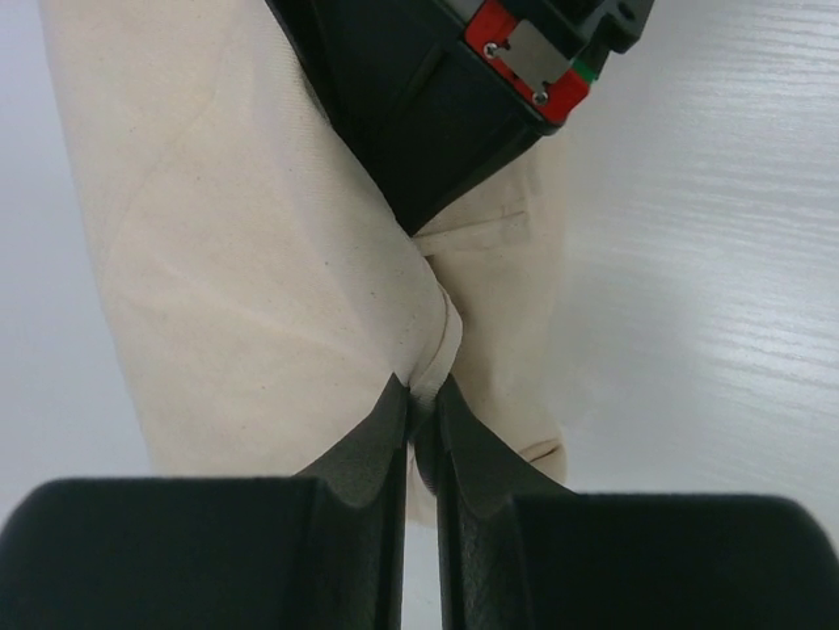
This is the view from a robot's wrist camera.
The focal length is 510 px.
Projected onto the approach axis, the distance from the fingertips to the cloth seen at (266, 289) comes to 64 millimeters.
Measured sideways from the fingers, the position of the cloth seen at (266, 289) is 66 millimeters to the left.
